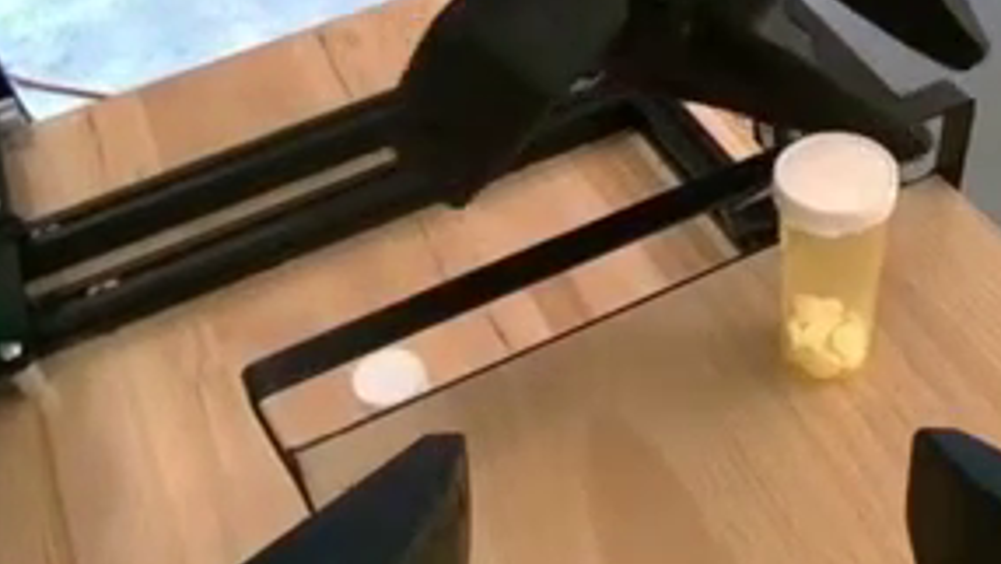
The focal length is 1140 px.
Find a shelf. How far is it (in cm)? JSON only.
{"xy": [754, 492], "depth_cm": 26.4}
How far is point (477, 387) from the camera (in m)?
0.293
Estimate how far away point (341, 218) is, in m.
0.545
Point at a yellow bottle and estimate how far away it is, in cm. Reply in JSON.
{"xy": [831, 253], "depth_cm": 24.5}
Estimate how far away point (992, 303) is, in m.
0.297
